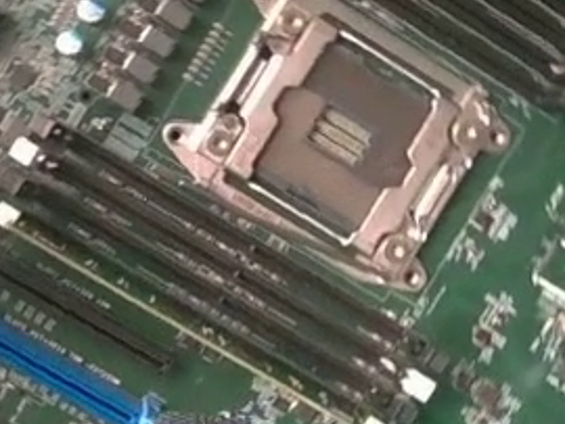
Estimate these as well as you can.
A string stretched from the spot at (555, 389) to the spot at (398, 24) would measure 5.5 inches.
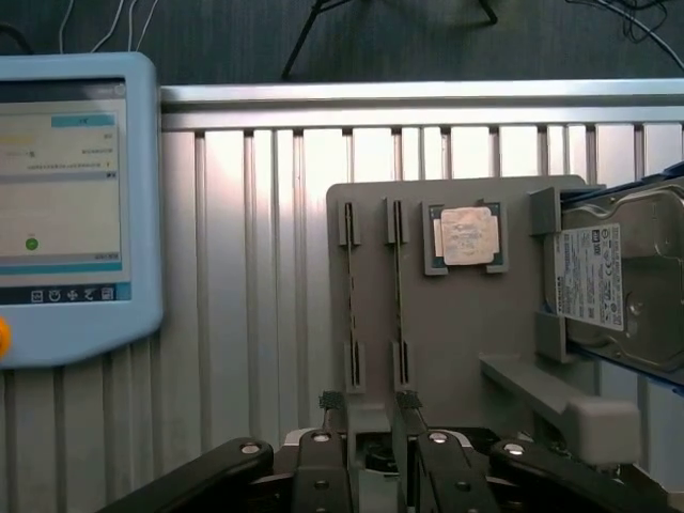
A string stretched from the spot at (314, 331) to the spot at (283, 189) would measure 4.6 inches.
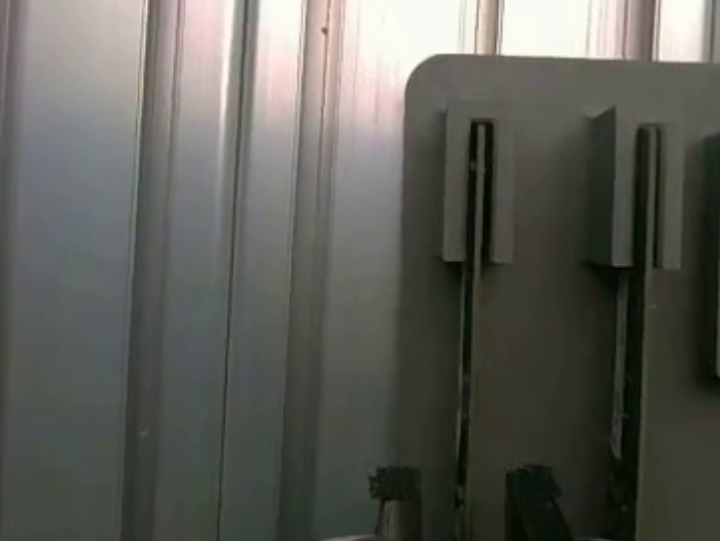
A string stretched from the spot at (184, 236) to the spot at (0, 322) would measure 2.0 inches.
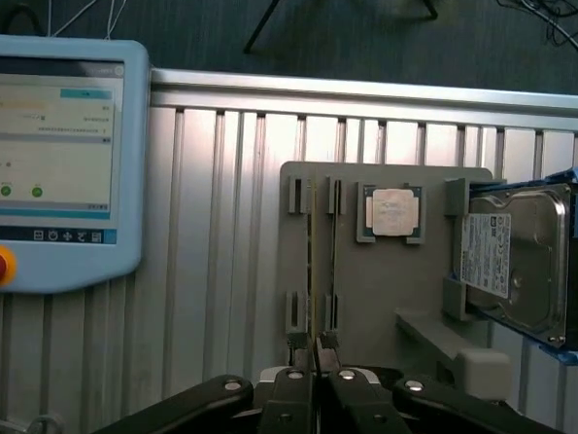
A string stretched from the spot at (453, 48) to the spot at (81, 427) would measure 52.9 inches.
